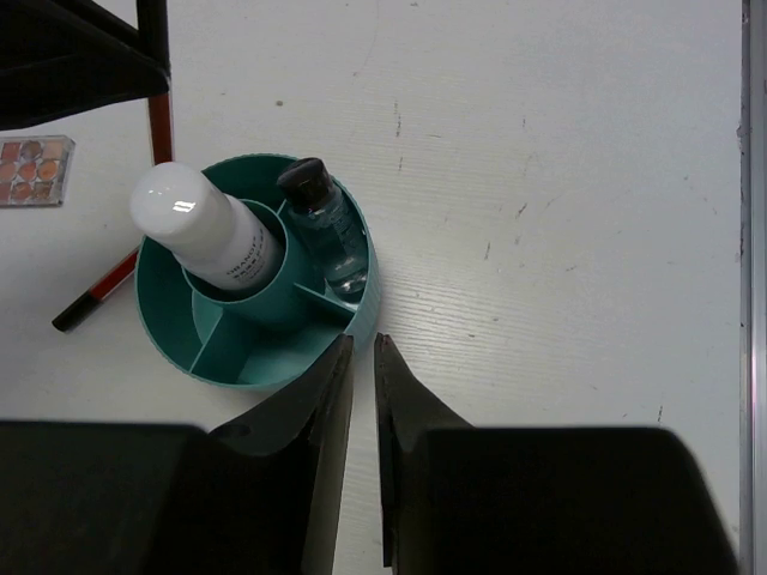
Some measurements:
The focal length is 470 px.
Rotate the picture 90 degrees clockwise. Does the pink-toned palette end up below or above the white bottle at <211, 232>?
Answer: above
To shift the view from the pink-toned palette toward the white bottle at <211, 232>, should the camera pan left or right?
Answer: right
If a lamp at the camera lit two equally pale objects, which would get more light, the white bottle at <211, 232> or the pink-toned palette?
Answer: the white bottle
